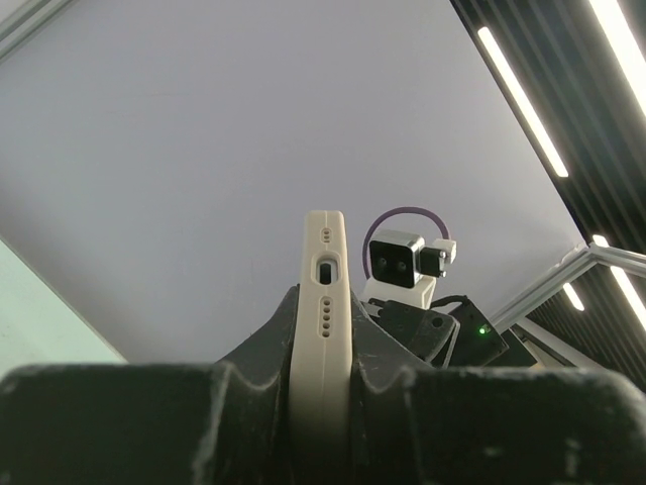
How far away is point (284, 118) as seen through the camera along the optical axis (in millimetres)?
789

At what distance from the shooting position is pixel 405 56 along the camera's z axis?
2.593ft

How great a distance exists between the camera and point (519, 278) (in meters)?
0.916

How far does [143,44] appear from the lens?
2.415 ft

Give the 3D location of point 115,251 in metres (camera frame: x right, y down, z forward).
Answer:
(-0.434, 0.011, 0.805)

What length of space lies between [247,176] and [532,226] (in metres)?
0.645

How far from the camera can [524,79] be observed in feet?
8.929

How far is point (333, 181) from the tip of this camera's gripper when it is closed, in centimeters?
69.2

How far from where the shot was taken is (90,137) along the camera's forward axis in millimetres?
758

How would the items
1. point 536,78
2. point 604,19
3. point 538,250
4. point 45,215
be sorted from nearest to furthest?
point 45,215
point 538,250
point 604,19
point 536,78

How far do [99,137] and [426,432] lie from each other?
2.904 feet

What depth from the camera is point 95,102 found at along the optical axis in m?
0.747

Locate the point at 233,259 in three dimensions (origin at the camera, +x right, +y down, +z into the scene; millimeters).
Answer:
(-197, 29, 834)

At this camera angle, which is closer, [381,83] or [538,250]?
[381,83]

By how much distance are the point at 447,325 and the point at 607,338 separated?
16.899ft

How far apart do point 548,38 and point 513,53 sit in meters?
0.343

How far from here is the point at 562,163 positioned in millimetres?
2948

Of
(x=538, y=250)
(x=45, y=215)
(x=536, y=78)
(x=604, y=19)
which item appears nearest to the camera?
(x=45, y=215)

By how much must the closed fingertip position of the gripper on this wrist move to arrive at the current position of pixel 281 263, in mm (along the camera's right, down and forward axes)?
(-96, 20, 696)

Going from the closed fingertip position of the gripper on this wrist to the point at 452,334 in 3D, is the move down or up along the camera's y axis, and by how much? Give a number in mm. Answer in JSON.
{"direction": "down", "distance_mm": 50}

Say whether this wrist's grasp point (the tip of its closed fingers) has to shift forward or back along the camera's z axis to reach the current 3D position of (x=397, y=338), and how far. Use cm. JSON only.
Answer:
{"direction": "forward", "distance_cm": 15.4}

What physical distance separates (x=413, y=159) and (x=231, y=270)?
45.1 centimetres

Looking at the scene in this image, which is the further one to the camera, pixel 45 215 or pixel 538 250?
pixel 538 250

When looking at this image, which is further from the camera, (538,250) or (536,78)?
(536,78)

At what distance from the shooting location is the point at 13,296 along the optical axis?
63.0 centimetres

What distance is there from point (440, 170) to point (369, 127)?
0.178 m

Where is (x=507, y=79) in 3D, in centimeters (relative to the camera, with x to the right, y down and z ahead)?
(133.4, -122.8, 288.7)
